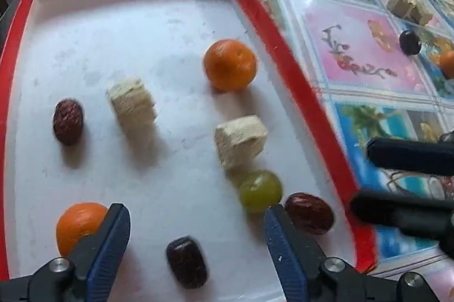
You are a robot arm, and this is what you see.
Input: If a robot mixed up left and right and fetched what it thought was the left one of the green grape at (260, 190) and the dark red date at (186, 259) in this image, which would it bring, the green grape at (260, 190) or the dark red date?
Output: The green grape.
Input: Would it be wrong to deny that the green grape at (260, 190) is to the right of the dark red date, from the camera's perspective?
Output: Yes.
